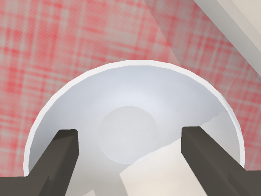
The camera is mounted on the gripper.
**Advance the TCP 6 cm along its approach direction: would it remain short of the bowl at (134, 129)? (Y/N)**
N

